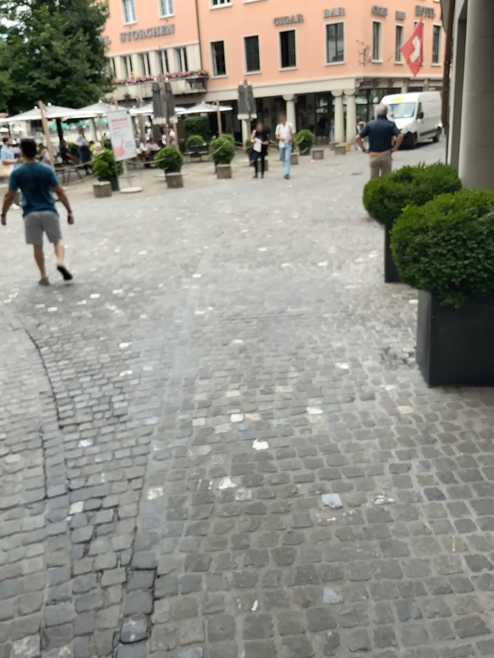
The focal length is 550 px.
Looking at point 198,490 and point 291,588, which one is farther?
point 198,490

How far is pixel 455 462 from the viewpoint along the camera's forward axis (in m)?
2.63

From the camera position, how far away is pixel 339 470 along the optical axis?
268 cm

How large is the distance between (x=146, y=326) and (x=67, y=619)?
126 inches

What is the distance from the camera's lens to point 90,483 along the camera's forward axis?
109 inches

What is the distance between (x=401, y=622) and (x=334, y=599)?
0.23 meters

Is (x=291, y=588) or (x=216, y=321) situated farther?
(x=216, y=321)

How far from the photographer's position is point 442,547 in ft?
6.99

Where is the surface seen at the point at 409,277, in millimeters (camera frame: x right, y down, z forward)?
(963, -261, 3256)

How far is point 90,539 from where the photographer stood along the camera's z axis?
2.35m

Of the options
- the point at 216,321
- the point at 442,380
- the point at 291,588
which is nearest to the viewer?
the point at 291,588

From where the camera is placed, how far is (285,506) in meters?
2.45

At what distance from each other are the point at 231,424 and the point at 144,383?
908 millimetres

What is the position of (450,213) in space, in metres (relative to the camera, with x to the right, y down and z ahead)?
(1.17, -0.62, 3.17)

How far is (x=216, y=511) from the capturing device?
2467 millimetres

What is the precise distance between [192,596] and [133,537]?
1.47ft

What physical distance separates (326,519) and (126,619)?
89 centimetres

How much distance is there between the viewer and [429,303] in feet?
10.7

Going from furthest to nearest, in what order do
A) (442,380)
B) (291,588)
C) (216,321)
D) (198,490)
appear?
(216,321) → (442,380) → (198,490) → (291,588)

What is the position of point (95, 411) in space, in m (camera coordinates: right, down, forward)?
(-0.96, 0.57, 3.51)

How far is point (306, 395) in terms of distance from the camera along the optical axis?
348 cm

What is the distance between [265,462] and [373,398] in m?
0.92

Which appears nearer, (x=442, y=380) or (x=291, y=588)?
(x=291, y=588)
